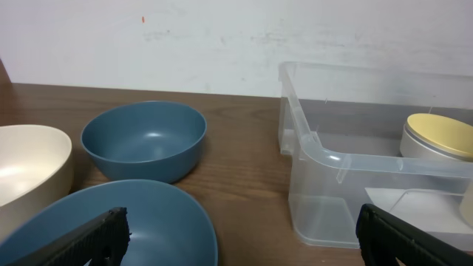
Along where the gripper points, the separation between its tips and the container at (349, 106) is 34.8 centimetres.
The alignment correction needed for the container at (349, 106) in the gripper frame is 20.4 centimetres right and 7.6 centimetres down.
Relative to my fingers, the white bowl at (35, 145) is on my left.
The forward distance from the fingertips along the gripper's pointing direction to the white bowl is 22.0 centimetres.
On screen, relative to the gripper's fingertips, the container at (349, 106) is higher.
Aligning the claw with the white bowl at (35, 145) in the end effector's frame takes 28.5 centimetres left and 8.9 centimetres down.
